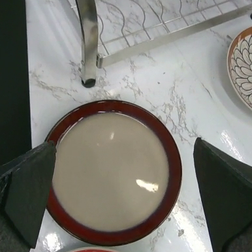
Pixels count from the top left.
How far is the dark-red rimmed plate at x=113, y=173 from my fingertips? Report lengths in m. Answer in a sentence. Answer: The separation between the fingertips and the dark-red rimmed plate at x=113, y=173 measures 0.238 m.
